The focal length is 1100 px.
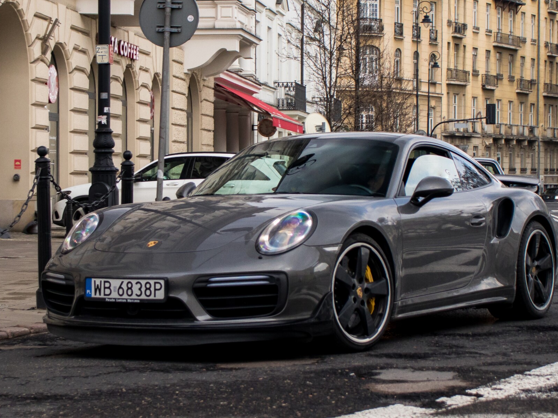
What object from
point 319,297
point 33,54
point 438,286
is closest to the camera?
point 319,297

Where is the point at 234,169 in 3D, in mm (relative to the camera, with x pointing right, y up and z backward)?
(-293, 264, -7284)

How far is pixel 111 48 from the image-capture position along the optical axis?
2406 centimetres

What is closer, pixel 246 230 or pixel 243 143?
pixel 246 230

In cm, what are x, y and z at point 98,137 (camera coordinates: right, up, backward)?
(-204, 82, -1245)

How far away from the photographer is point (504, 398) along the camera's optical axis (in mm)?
4571

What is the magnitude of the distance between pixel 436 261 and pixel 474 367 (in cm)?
142

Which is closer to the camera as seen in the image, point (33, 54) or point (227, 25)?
point (33, 54)

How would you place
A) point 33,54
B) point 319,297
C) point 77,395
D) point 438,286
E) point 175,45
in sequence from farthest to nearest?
point 33,54 > point 175,45 > point 438,286 > point 319,297 > point 77,395

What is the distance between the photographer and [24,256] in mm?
14153

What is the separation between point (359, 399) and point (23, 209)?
5.42 m

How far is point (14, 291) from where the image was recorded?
9634 mm

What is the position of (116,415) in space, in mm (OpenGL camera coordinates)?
(-634, -807, -4308)

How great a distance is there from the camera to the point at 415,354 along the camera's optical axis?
19.3 feet

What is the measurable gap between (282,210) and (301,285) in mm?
532

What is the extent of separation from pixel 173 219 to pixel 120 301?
0.65m

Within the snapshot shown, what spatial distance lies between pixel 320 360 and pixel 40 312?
9.92 ft

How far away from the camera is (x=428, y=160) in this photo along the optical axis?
23.7ft

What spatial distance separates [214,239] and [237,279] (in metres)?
0.31

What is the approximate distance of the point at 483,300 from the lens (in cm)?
724

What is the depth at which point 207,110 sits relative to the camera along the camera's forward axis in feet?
108

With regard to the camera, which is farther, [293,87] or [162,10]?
[293,87]

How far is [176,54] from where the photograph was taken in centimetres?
2932
